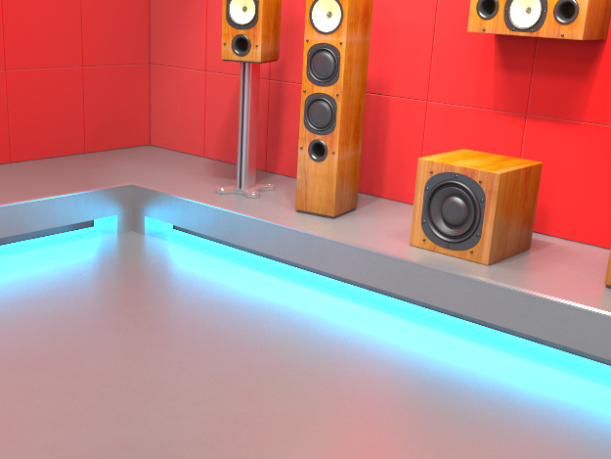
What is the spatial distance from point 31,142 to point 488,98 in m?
2.50

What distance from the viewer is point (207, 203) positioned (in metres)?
4.08

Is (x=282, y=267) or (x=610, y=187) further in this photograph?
(x=282, y=267)

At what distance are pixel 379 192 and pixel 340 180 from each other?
523 mm

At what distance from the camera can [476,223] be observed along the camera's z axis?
3353 mm

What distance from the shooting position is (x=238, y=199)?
13.8ft

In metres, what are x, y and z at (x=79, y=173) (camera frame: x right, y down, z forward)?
(-1.20, -0.30, 4.57)

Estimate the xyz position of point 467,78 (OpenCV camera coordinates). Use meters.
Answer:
(0.72, -0.67, 3.98)

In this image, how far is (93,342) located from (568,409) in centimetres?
163

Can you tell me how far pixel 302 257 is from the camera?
147 inches

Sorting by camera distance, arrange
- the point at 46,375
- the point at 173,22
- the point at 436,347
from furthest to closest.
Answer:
1. the point at 173,22
2. the point at 436,347
3. the point at 46,375

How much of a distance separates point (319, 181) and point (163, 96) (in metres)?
1.78

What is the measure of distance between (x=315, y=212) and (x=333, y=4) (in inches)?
35.5

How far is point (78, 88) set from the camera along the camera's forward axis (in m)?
4.99

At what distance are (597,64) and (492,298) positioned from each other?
112 cm

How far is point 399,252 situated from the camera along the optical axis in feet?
11.4

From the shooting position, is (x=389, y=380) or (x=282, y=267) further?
(x=282, y=267)

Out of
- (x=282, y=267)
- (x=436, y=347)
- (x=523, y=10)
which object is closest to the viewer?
(x=436, y=347)

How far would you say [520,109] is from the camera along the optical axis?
3.84 meters

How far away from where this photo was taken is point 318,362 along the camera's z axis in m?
3.00

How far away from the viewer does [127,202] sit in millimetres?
4409

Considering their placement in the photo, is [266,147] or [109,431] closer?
[109,431]

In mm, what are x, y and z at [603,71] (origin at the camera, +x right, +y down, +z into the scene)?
(1189, -625, 3587)
